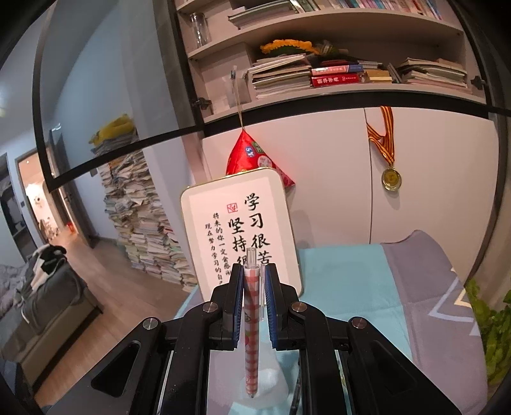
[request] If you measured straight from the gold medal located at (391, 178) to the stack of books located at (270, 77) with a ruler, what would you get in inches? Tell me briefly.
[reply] Roughly 18.3 inches.
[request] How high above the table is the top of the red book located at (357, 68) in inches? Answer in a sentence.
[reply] It reaches 16.9 inches.
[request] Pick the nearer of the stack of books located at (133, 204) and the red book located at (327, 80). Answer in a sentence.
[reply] The closer one is the red book.
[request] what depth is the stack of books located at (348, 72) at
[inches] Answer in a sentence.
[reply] The camera is 14.7 inches from the stack of books located at (348, 72).
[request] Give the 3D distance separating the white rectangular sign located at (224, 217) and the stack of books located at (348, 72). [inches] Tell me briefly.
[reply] ~19.5 inches
